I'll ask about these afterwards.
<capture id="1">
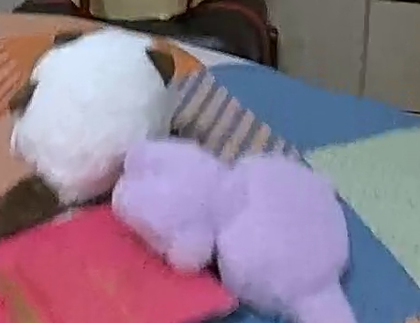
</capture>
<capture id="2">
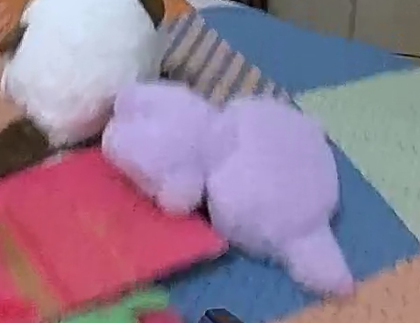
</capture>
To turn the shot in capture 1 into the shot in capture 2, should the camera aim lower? yes
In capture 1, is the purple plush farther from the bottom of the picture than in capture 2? no
